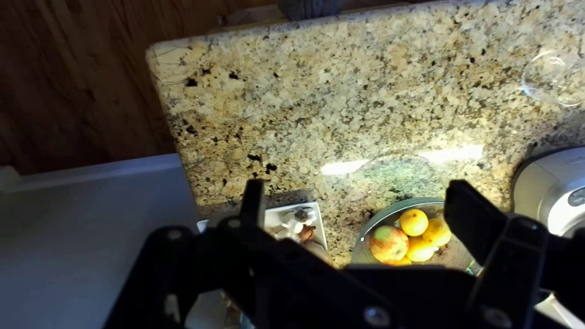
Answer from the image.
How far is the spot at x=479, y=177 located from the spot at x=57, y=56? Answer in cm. Somewhere around 173.0 centimetres.
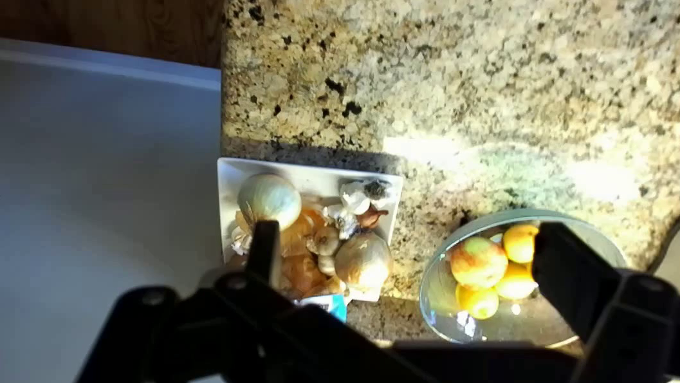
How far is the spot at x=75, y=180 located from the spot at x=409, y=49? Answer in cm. Somewhere around 83.2 centimetres.
